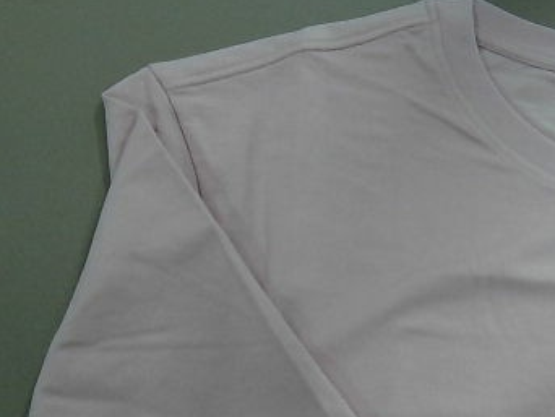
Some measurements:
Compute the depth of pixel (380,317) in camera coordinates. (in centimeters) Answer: Along the camera's viewing axis, pixel (380,317) is 28.8 cm out.
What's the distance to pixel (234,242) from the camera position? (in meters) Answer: The distance from the camera to pixel (234,242) is 0.300 m.
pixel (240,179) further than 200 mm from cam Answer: yes
